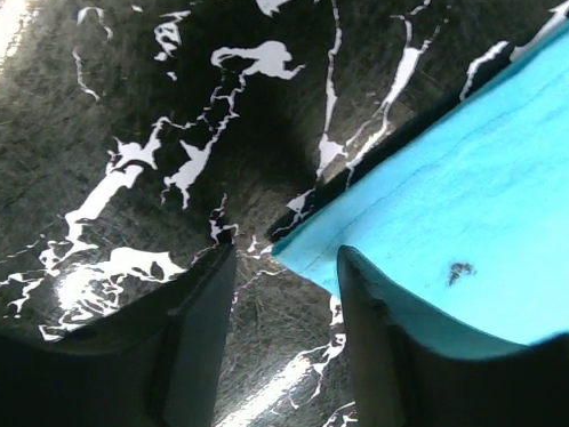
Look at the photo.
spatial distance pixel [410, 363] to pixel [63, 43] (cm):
10.5
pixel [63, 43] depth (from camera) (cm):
10.7
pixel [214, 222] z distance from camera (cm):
14.4
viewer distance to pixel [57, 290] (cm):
14.8
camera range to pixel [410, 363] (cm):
5.7
